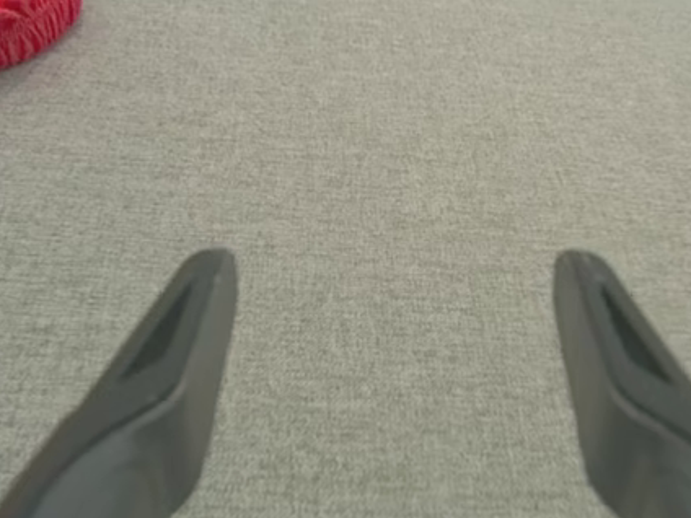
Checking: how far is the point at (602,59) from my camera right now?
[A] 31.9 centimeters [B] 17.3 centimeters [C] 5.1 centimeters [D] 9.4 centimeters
A
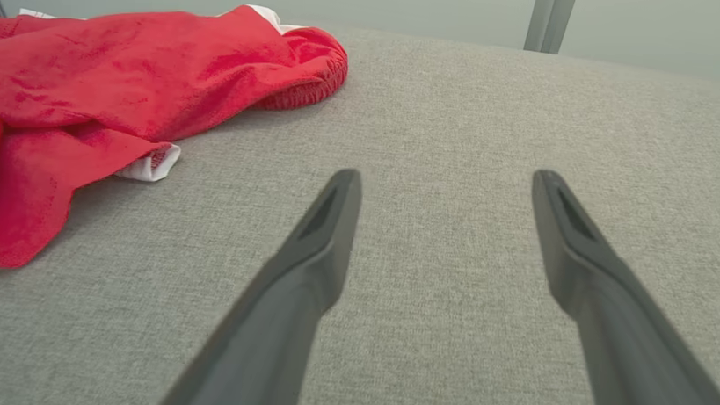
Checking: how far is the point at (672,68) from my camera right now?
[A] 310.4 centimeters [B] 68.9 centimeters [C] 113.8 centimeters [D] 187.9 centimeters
B
